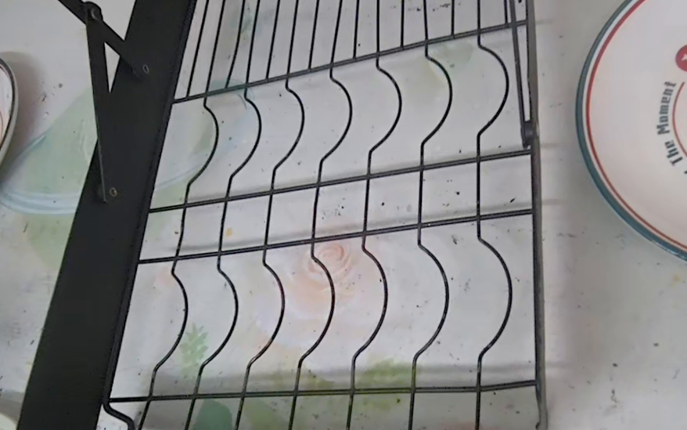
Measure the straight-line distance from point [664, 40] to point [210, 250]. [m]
0.325 meters
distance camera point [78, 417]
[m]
0.334 meters
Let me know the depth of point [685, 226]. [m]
0.254 meters
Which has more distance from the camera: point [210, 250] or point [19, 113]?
point [19, 113]
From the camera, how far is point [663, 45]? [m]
0.305 meters
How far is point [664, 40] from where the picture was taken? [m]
0.306 meters
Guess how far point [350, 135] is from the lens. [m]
0.384 meters
